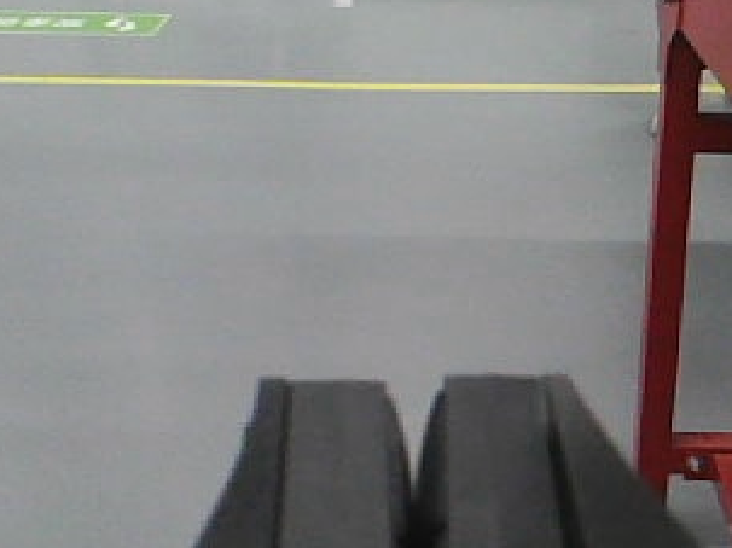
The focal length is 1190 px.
Q1. Tell me the distance from the viewpoint to the spot at <182, 35>.
A) 250 cm
B) 534 cm
C) 365 cm
D) 781 cm
A1. C

Q2. Tell me the distance from the viewpoint to the spot at <230, 177>.
A) 262 cm
B) 512 cm
C) 134 cm
D) 1002 cm
A2. A

Q3. Tell me the distance from the viewpoint to the spot at <554, 298>.
A) 97 cm
B) 211 cm
A3. B

